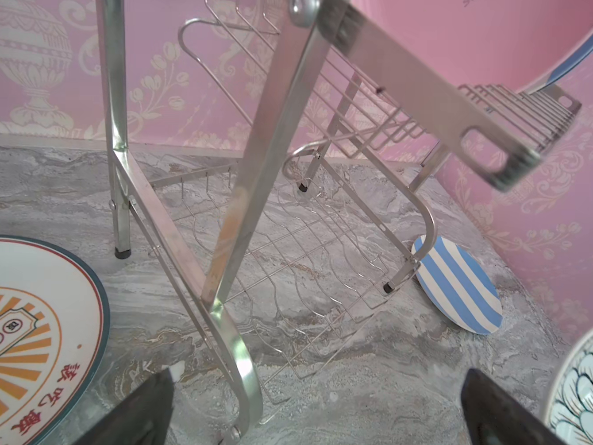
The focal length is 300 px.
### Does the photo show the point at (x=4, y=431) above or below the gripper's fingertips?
In the photo, the point at (x=4, y=431) is below the gripper's fingertips.

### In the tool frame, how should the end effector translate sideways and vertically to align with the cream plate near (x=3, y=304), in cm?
You'd move 28.5 centimetres to the left and 10.0 centimetres down.

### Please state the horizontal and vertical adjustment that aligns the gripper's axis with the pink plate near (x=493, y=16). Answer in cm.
The sideways and vertical offset from the gripper's axis to the pink plate near (x=493, y=16) is 9.9 centimetres to the right and 10.6 centimetres up.

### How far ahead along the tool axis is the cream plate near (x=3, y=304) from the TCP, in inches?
Still 5.7 inches.

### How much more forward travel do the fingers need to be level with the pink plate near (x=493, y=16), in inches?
Close to 5.3 inches.

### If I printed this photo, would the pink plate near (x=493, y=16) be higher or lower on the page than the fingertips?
In the photo, the pink plate near (x=493, y=16) appears higher than the fingertips.

